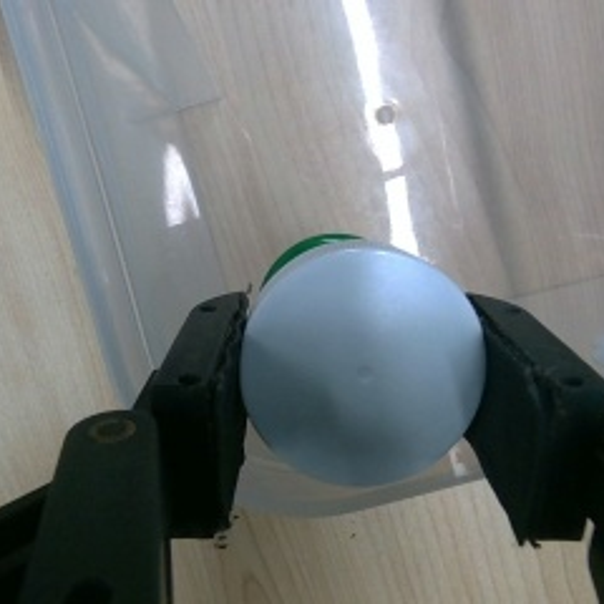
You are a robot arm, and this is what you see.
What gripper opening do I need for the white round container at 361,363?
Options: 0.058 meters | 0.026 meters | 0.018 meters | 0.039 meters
0.039 meters
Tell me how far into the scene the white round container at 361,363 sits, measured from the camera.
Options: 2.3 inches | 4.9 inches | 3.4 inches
3.4 inches
